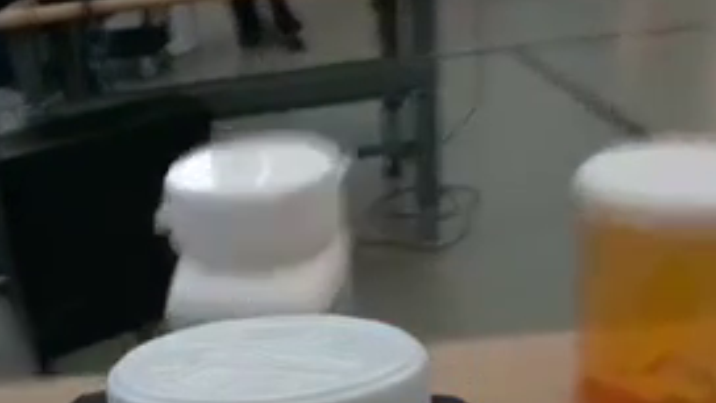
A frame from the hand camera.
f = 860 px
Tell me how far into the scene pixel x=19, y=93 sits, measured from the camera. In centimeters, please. 251.2 centimeters
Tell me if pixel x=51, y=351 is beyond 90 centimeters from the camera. yes
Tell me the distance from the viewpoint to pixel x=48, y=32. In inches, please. 90.8 inches
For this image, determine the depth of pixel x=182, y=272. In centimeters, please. 18.9 centimeters
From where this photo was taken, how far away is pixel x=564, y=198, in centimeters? 299.1 centimeters
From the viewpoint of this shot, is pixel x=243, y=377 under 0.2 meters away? yes
